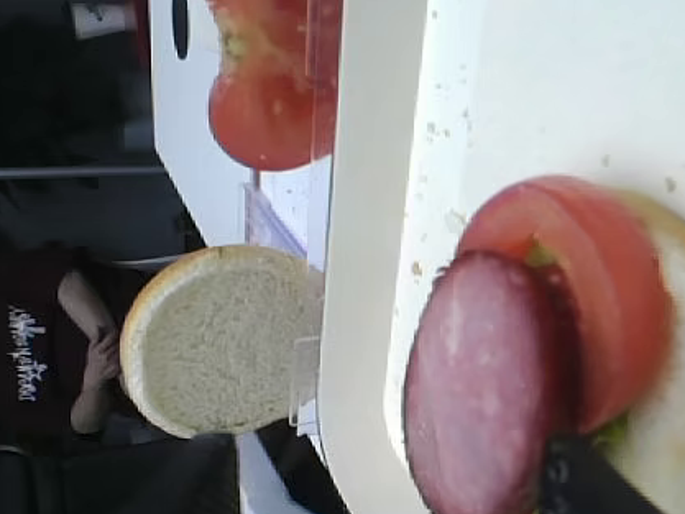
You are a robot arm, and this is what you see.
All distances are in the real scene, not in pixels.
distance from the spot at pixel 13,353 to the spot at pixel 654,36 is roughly 2078 millimetres
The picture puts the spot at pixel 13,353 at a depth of 2026 millimetres.
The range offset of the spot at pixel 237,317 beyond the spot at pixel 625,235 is 173 millimetres.
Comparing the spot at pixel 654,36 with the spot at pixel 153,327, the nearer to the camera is the spot at pixel 654,36.
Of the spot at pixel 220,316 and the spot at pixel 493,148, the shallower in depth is the spot at pixel 493,148.
